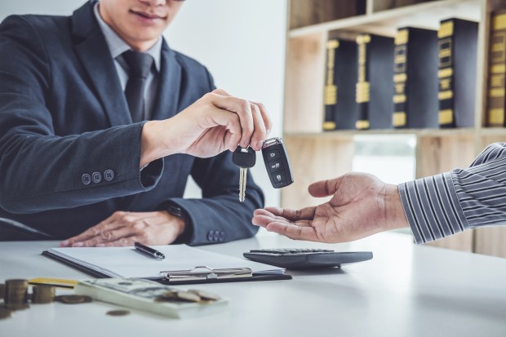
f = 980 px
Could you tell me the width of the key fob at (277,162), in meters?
0.033 meters
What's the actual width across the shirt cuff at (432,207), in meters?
0.076 meters
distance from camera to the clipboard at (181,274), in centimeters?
119.8 centimeters
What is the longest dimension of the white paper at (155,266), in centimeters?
31.6 centimeters
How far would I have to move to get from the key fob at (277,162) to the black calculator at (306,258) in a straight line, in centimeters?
14.6 centimeters
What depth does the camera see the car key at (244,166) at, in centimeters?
140.0 centimeters
